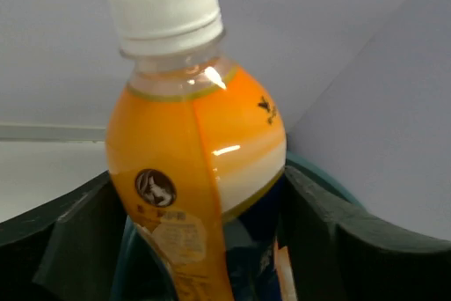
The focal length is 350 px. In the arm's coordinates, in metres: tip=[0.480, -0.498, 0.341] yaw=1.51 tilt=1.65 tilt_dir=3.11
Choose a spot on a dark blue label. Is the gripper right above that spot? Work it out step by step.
Dark blue label: pixel (250, 231)
Going straight down, the gripper lands at: (203, 172)
Error right in the image ≈ 0.009 m
Error up in the image ≈ -0.036 m
Image right, in the arm's axes = (cos(yaw), sin(yaw)) = (cos(1.51), sin(1.51)) = (0.061, 0.998)
Image up, in the arm's axes = (-sin(yaw), cos(yaw)) = (-0.998, 0.061)
Move = error right * image right + error up * image up = 0.009 * (0.061, 0.998) + (-0.036) * (-0.998, 0.061) = (0.036, 0.007) m
Target = tip + move = (0.480, -0.498) + (0.036, 0.007) = (0.516, -0.491) m
Length of the move = sqrt(0.036^2 + 0.007^2) = 0.037 m
Lined up (within 0.02 m)? 0.037 >= 0.02, so no
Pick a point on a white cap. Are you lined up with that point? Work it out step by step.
White cap: pixel (164, 11)
Going straight down, the gripper lands at: (203, 172)
Error right in the image ≈ -0.039 m
Error up in the image ≈ 0.001 m
Image right, in the arm's axes = (cos(yaw), sin(yaw)) = (cos(1.51), sin(1.51)) = (0.061, 0.998)
Image up, in the arm's axes = (-sin(yaw), cos(yaw)) = (-0.998, 0.061)
Move = error right * image right + error up * image up = -0.039 * (0.061, 0.998) + 0.001 * (-0.998, 0.061) = (-0.003, -0.039) m
Target = tip + move = (0.480, -0.498) + (-0.003, -0.039) = (0.477, -0.537) m
Length of the move = sqrt((-0.003)^2 + (-0.039)^2) = 0.039 m
Lined up (within 0.02 m)? 0.039 >= 0.02, so no
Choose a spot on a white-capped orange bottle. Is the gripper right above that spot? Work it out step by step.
White-capped orange bottle: pixel (195, 134)
Going straight down, the gripper lands at: (203, 172)
Error right in the image ≈ -0.019 m
Error up in the image ≈ -0.019 m (as if seen from straight overhead; perspective puts the point's pixel above the landing spot)
Image right, in the arm's axes = (cos(yaw), sin(yaw)) = (cos(1.51), sin(1.51)) = (0.061, 0.998)
Image up, in the arm's axes = (-sin(yaw), cos(yaw)) = (-0.998, 0.061)
Move = error right * image right + error up * image up = -0.019 * (0.061, 0.998) + (-0.019) * (-0.998, 0.061) = (0.018, -0.020) m
Target = tip + move = (0.480, -0.498) + (0.018, -0.020) = (0.498, -0.518) m
Length of the move = sqrt(0.018^2 + (-0.020)^2) = 0.027 m
Lined up (within 0.02 m)? 0.027 >= 0.02, so no
